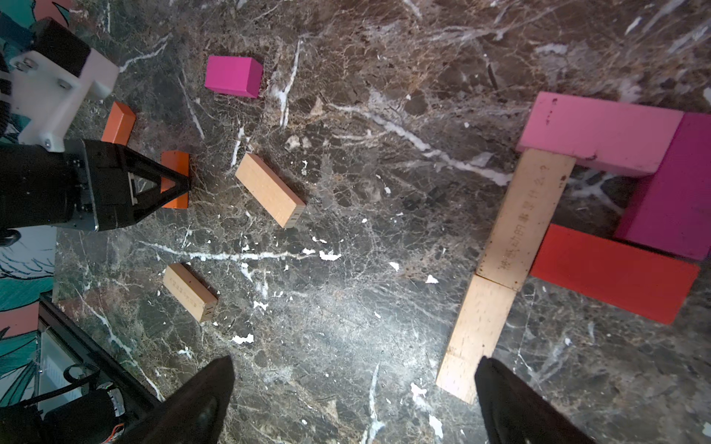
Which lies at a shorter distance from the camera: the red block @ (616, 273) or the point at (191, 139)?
the red block @ (616, 273)
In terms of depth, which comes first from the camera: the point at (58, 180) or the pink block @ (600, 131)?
the pink block @ (600, 131)
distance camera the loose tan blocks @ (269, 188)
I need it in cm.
22.3 centimetres
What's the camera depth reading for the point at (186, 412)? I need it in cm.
6.9 centimetres
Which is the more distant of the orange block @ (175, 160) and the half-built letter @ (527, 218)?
the orange block
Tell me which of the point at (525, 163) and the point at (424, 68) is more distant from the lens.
the point at (424, 68)
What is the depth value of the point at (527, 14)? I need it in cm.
15.3 centimetres
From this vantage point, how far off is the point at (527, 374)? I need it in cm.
15.8 centimetres
